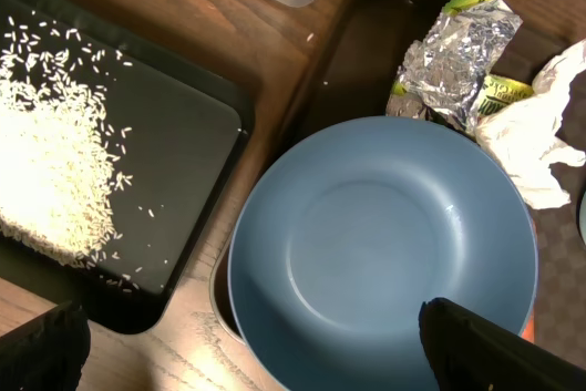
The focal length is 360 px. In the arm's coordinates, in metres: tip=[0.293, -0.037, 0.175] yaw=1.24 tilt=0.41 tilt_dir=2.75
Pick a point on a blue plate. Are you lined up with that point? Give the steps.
Blue plate: pixel (383, 225)
Going straight down, the gripper lands at: (245, 233)
Offset right in the picture ≈ 0.108 m
Offset up in the picture ≈ 0.001 m
Picture right, in the arm's axes = (cos(yaw), sin(yaw)) = (cos(1.24), sin(1.24)) = (0.325, 0.946)
Picture up, in the arm's axes = (-sin(yaw), cos(yaw)) = (-0.946, 0.325)
Move = offset right × picture right + offset up × picture up = 0.108 × (0.325, 0.946) + 0.001 × (-0.946, 0.325) = (0.034, 0.102) m
Goal = tip + move = (0.293, -0.037) + (0.034, 0.102) = (0.327, 0.065) m
Length of the move = √(0.034² + 0.102²) = 0.108 m
Lined up (within 0.02 m)? 0.108 ≥ 0.02, so no
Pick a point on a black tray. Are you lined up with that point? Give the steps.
Black tray: pixel (186, 110)
Going straight down, the gripper lands at: (245, 233)
Offset right in the picture ≈ -0.045 m
Offset up in the picture ≈ 0.087 m
Picture right, in the arm's axes = (cos(yaw), sin(yaw)) = (cos(1.24), sin(1.24)) = (0.325, 0.946)
Picture up, in the arm's axes = (-sin(yaw), cos(yaw)) = (-0.946, 0.325)
Move = offset right × picture right + offset up × picture up = -0.045 × (0.325, 0.946) + 0.087 × (-0.946, 0.325) = (-0.097, -0.014) m
Goal = tip + move = (0.293, -0.037) + (-0.097, -0.014) = (0.196, -0.051) m
Length of the move = √((-0.097)² + (-0.014)²) = 0.098 m
Lined up (within 0.02 m)? 0.098 ≥ 0.02, so no
